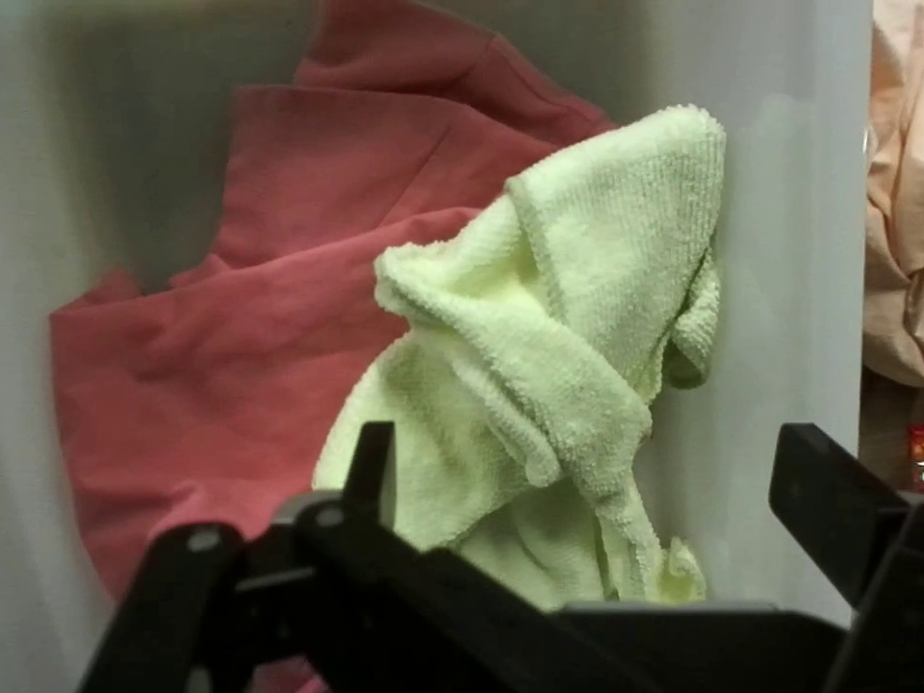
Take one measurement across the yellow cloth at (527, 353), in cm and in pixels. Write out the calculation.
True size: about 11.3 cm
Edges: (387, 347), (709, 362)
Size in pixels = sqrt((709 - 387)^2 + (362 - 347)^2) = 322 px
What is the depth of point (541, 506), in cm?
28.7
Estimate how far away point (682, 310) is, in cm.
24.3
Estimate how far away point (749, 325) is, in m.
0.226
